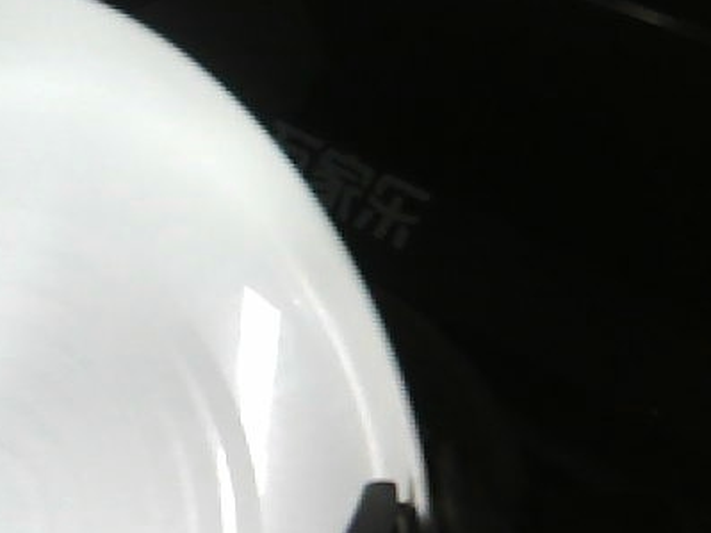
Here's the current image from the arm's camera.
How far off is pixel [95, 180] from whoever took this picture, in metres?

Somewhere near 0.149 metres.

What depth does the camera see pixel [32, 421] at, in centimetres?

14.8 centimetres from the camera.

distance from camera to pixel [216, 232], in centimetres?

Roughly 14.2 centimetres.

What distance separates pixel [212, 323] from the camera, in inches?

Depth: 5.6 inches.

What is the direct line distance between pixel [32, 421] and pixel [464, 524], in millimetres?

Straight line: 83 millimetres.

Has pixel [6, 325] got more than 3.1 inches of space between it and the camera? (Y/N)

Y

